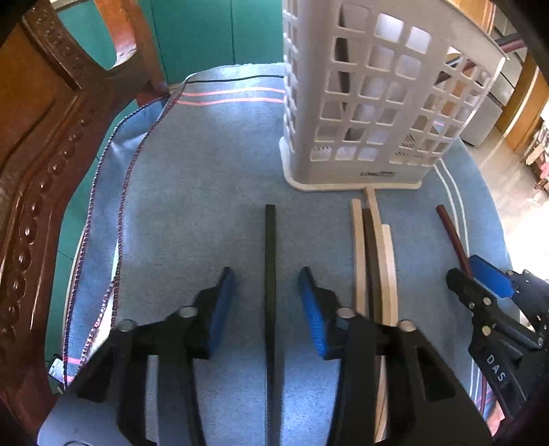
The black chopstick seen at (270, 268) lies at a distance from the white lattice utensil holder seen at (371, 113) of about 10.8 centimetres.
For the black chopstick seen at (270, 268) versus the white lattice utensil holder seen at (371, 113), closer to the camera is the white lattice utensil holder.
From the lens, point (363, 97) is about 8.5 centimetres away.
